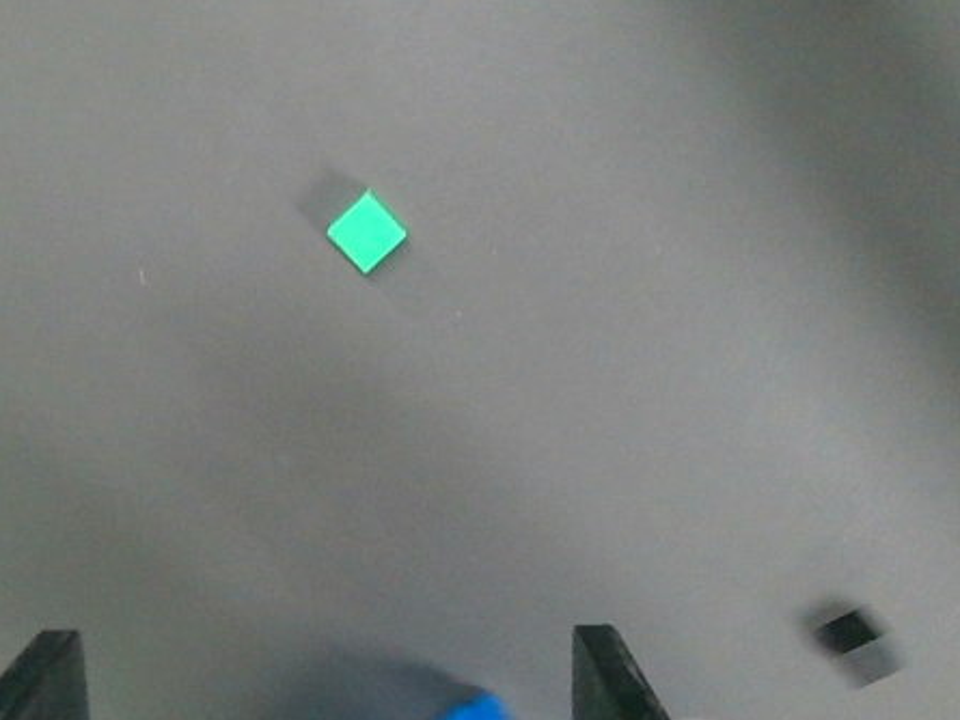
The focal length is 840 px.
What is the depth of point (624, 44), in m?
0.51
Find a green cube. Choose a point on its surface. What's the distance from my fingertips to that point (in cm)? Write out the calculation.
Where the fingertips would meet: pixel (331, 683), depth ≈ 16.4 cm
Green cube: pixel (365, 229), depth ≈ 51.4 cm
Forward = object depth − fingertip depth = 51.4 − 16.4 = 35.0 cm
Right of the fingertips ≈ -0.1 cm
Down from the fingertips ≈ -14.7 cm
Straight-line distance = √(forward² + right² + down²) = √(35.0² + (-0.1)² + (-14.7)²) = 38.0 cm
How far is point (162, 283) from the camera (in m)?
0.56
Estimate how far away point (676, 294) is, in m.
0.55
